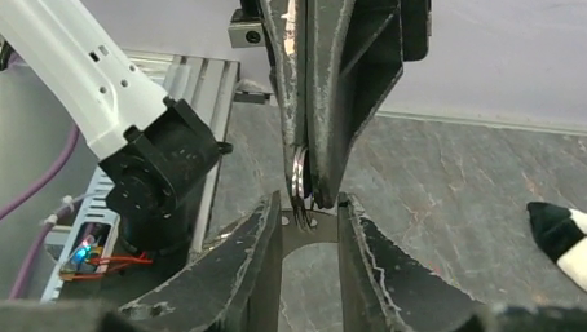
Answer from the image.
pixel (322, 49) to pixel (213, 275) straight line (mm): 84
est. distance pixel (480, 79) to pixel (27, 22) (mm): 593
further back: pixel (489, 274) or pixel (294, 53): pixel (489, 274)
pixel (38, 311) depth (mm): 35
range to pixel (480, 79) (mm): 782
lens-to-pixel (27, 22) distance (mm): 405
closer one (pixel (322, 49), pixel (213, 275)): pixel (213, 275)
range pixel (38, 311) to pixel (489, 274) (mm): 578
